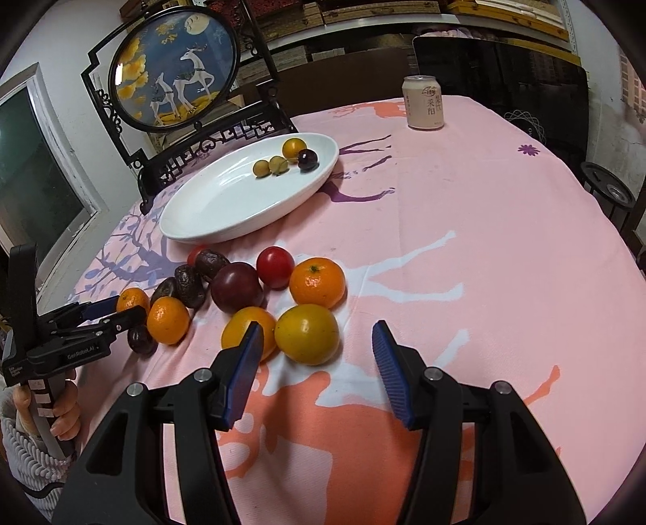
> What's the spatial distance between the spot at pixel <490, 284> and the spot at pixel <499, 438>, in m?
Looks like 0.121 m.
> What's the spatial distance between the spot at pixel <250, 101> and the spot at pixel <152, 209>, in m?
Looks like 0.925 m.
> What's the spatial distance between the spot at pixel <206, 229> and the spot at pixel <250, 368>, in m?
Looks like 0.232 m.
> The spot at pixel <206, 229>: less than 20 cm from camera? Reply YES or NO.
NO
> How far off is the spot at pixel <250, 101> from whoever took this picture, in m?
Around 1.037 m.
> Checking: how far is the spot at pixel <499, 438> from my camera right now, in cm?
The depth is 4.3 cm.
